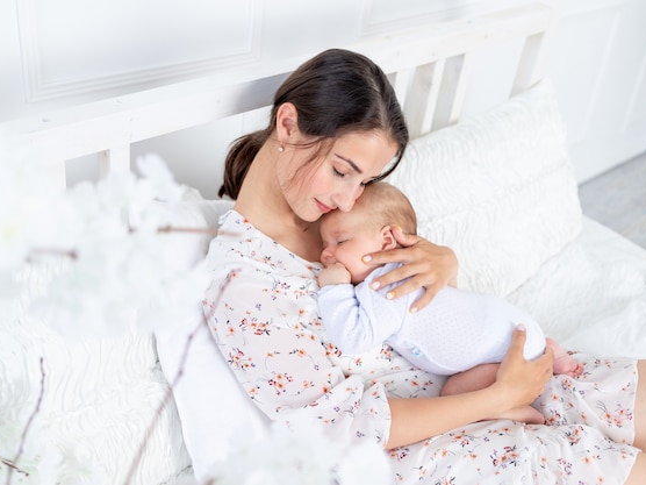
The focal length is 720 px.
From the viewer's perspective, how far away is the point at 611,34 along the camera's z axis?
8.51 ft

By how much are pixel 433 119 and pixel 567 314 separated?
1.87 feet

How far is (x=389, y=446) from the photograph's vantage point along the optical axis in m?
1.08

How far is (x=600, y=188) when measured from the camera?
9.82 feet

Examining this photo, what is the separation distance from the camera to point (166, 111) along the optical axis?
3.53 ft

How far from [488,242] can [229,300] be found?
0.75 metres

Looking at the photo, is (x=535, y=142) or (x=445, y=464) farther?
(x=535, y=142)

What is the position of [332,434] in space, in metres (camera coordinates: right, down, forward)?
(0.01, 0.27, 1.01)

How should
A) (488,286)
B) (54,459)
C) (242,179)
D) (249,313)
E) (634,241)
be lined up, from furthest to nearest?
(634,241) → (488,286) → (242,179) → (249,313) → (54,459)

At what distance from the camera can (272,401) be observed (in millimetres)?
1044

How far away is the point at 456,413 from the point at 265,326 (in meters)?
0.33

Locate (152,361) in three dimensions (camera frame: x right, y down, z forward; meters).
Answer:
(-0.27, 0.19, 1.13)

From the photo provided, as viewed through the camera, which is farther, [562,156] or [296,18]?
[562,156]

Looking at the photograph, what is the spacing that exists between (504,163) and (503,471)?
0.80m

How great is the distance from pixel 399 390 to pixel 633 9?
2.07m

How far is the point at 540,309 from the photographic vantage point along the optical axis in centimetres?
164

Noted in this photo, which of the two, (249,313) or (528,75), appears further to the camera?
(528,75)

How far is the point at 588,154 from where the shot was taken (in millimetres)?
2965

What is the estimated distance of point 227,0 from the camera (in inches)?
53.4

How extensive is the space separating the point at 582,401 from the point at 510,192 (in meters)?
0.59

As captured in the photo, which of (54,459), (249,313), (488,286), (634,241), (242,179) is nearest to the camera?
(54,459)

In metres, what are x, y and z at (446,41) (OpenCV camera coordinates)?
(0.26, -0.42, 1.50)

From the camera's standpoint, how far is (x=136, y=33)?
1.25 metres
